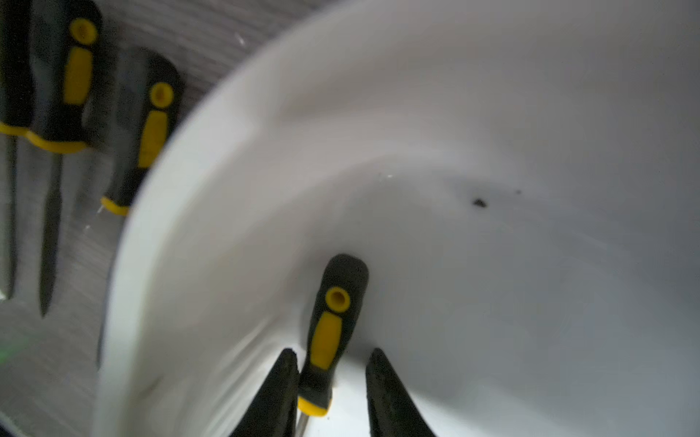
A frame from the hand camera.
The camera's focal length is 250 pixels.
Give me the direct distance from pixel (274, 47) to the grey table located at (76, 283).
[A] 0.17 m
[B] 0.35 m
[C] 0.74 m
[A] 0.17 m
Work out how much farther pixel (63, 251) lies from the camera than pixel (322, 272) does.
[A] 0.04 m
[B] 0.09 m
[A] 0.04 m
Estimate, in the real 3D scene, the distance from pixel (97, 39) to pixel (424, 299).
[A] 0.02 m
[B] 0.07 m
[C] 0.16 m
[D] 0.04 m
[C] 0.16 m
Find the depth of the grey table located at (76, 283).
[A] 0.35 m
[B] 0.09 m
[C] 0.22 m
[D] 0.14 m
[D] 0.14 m
